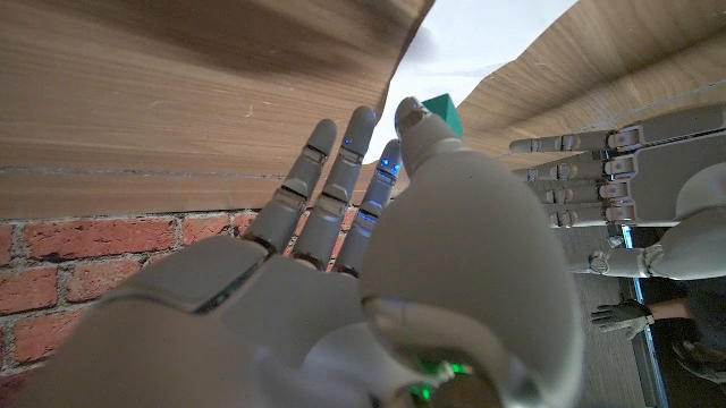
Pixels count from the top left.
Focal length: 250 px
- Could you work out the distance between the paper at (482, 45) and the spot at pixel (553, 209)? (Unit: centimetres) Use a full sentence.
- A string stretched from the paper at (482, 45) to the spot at pixel (553, 209) would measure 18.9 cm.
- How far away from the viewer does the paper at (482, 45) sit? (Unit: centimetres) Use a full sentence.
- Relative to the camera, the paper at (482, 45) sits at a depth of 16.1 cm.
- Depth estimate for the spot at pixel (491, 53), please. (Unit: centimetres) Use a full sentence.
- From the viewpoint of this photo, the spot at pixel (491, 53) is 17.0 cm away.
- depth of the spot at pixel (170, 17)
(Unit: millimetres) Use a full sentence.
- Measured from the camera, the spot at pixel (170, 17) is 112 mm away.
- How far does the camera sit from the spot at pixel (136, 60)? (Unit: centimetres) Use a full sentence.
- The spot at pixel (136, 60) has a depth from the camera of 13.1 cm.
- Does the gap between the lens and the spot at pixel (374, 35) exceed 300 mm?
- no
